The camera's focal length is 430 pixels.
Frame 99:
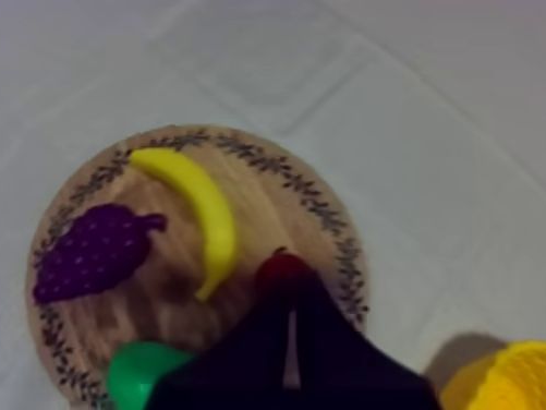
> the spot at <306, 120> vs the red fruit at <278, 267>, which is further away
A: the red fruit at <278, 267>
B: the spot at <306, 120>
B: the spot at <306, 120>
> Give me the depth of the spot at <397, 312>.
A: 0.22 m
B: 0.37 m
B: 0.37 m
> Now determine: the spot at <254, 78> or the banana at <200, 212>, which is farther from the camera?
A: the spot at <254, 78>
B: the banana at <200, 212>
A: the spot at <254, 78>
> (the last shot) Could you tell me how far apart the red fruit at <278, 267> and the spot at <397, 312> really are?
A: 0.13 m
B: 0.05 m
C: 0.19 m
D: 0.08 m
A: 0.13 m
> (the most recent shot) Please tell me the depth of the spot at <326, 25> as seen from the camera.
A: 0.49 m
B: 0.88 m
A: 0.49 m
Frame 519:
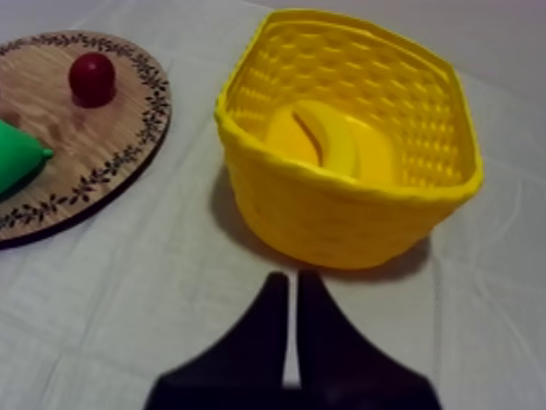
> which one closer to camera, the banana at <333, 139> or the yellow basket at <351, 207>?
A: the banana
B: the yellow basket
B: the yellow basket
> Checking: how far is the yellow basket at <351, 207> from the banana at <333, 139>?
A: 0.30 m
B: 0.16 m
B: 0.16 m
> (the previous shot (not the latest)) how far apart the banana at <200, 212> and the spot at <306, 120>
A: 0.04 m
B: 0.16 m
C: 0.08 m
B: 0.16 m
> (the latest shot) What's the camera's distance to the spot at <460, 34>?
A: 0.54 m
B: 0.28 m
A: 0.54 m
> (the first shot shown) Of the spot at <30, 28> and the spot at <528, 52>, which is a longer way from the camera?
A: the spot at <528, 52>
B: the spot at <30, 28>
B: the spot at <30, 28>
